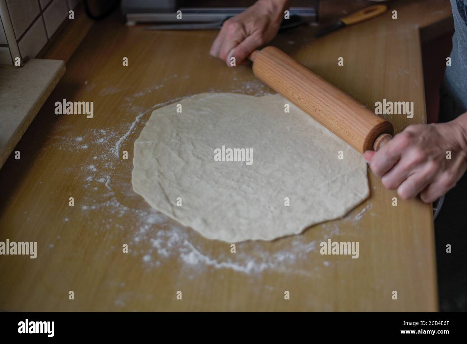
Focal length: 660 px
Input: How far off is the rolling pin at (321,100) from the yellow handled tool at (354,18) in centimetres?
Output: around 35.3 centimeters
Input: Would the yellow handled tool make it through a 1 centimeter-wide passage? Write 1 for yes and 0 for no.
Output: 0
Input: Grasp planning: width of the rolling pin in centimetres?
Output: around 5.9 centimeters
